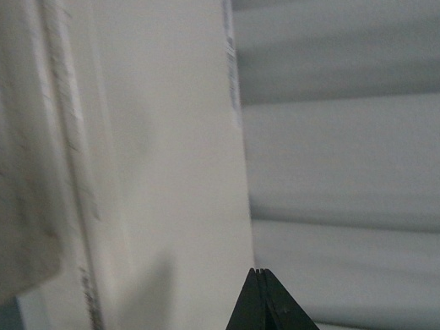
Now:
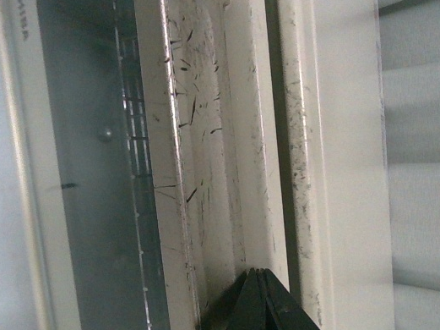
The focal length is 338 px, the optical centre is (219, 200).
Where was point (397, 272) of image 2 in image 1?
[256, 208]
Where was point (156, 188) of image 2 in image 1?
moved
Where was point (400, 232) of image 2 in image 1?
[259, 170]
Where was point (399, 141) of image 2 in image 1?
[256, 83]
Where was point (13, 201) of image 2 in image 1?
out of view
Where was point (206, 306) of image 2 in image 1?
moved
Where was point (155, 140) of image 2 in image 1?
moved
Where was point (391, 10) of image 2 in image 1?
out of view
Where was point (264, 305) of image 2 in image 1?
on the gripper
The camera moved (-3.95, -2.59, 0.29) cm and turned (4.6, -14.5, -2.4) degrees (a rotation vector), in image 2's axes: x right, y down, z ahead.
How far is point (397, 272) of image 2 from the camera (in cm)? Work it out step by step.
Same point in image 1: (256, 208)
Lens distortion: small
With the camera's turn undone = (256, 208) rotated by (-4.6, 14.5, 2.4) degrees = (347, 240)
Shift in x = 347 − 397 = -50 px
Pixels from centre = 347 − 219 = 128 px
Depth = (focal length × move right − pixels from centre × move ahead) / shift = (338 × (-3.95) − 128 × 0.29) / (-50) = (-1335.1 − 37.12) / (-50) = -1372.22 / (-50) = 27.4 cm
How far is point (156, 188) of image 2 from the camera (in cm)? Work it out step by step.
Same point in image 1: it moved, so can't triangulate
Depth by eye ≈ 8.8 cm
